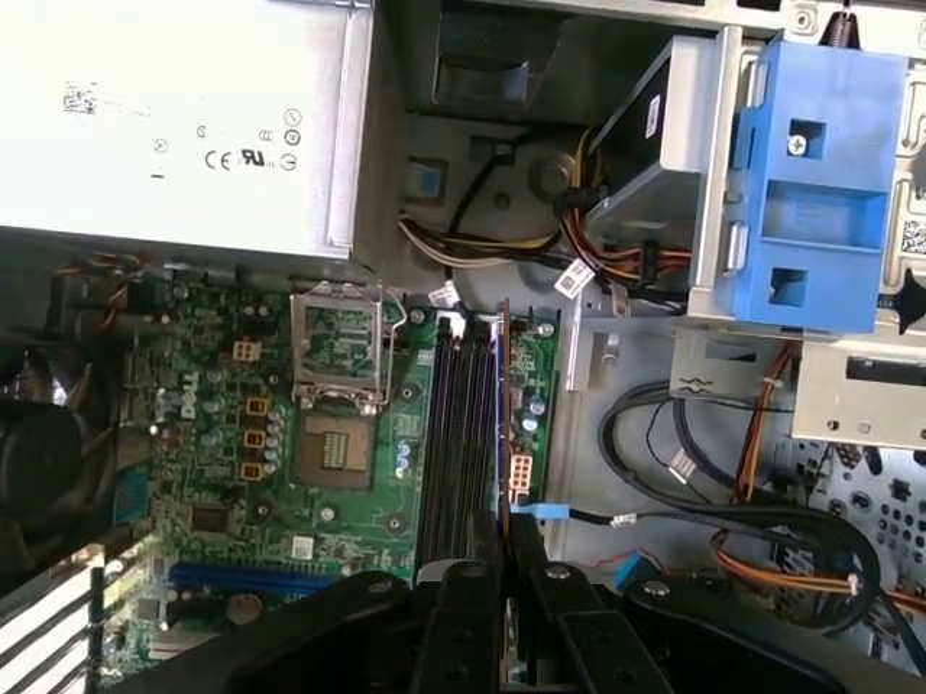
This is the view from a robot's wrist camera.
Work out which of the blue drive bracket and the square processor socket @ column 336, row 444 is closer to the camera. Answer: The blue drive bracket.
i wonder if the square processor socket @ column 336, row 444 is wider than 6cm
Yes or no? Answer: No.
Please, the length of the blue drive bracket? Round it. Answer: 8cm.
